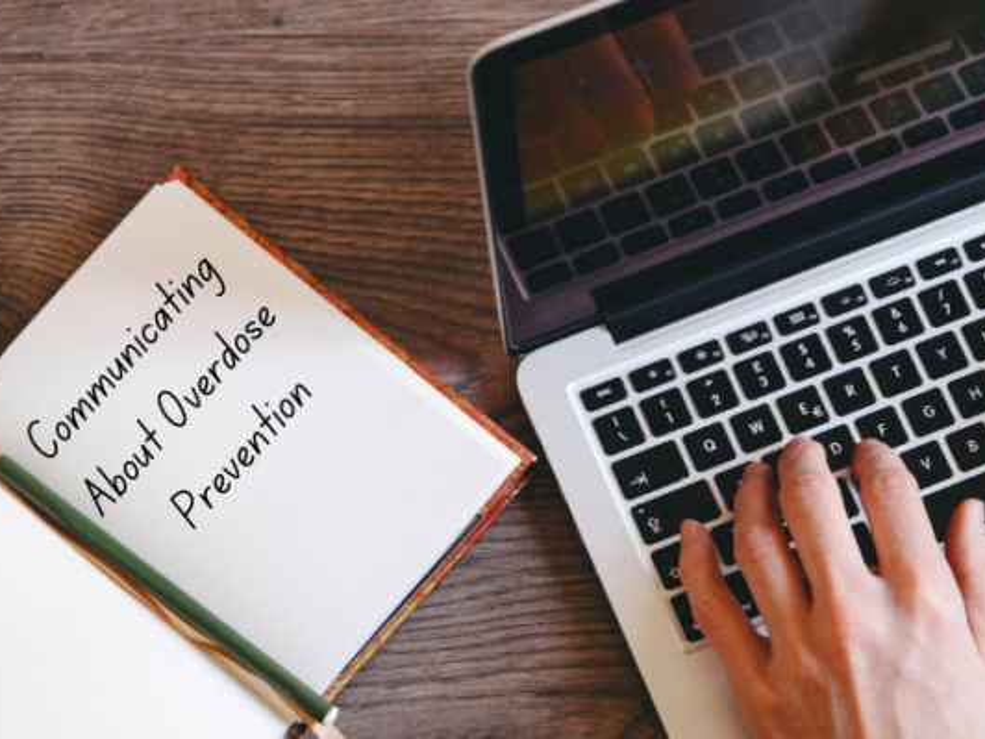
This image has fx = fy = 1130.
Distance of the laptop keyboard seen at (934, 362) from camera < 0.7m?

Yep

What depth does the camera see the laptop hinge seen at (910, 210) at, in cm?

About 45.3cm

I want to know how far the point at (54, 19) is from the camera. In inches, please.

About 19.5in

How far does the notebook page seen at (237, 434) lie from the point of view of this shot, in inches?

About 17.3in

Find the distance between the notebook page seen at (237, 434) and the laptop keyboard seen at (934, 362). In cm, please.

About 27.5cm

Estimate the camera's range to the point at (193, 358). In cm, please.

About 44.4cm

